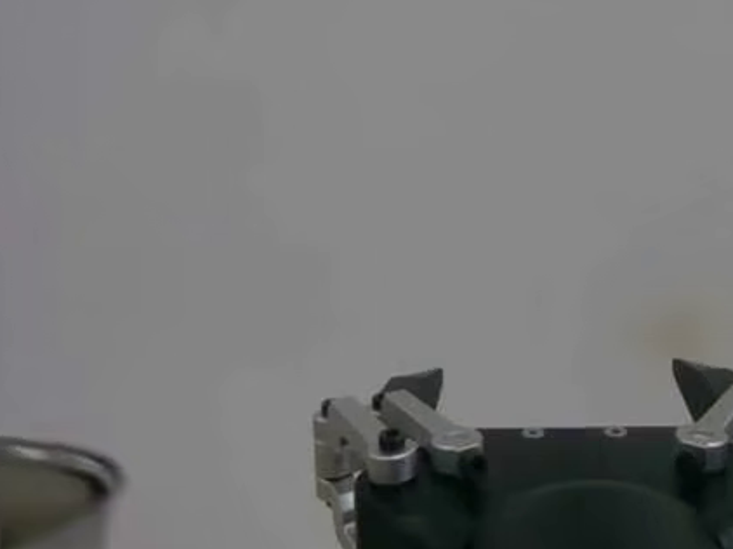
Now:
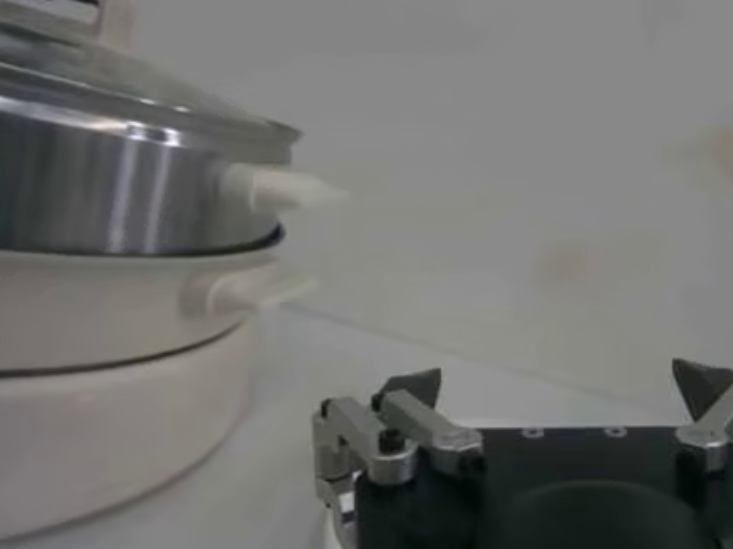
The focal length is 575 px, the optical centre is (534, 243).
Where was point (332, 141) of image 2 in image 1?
[243, 406]
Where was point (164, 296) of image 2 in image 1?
out of view
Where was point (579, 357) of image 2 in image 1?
out of view
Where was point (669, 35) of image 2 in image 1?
[587, 224]
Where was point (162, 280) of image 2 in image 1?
out of view
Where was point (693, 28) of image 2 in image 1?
[611, 212]
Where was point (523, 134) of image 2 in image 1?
[450, 360]
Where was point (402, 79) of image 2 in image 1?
[311, 322]
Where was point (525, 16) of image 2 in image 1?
[431, 234]
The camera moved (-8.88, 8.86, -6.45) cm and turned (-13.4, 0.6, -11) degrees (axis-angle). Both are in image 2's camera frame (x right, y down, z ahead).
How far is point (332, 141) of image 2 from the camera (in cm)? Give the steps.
In image 1: (243, 406)
Lens distortion: small
Corrected for the turn = (243, 406) rotated by (13.4, -0.6, 11) degrees = (231, 212)
Shift in x = 231 - 332 = -101 px
Pixels from centre = 231 - 534 = -303 px
Depth = (focal length * move right - pixels from centre * move ahead) / shift = (575 * (-8.88) - (-303) * (-6.45)) / (-101) = (-5106 - 1954.35) / (-101) = -7060.35 / (-101) = 69.9 cm
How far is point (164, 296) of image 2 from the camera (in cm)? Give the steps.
In image 1: out of view, so can't triangulate
Depth by eye ~ 28.3 cm
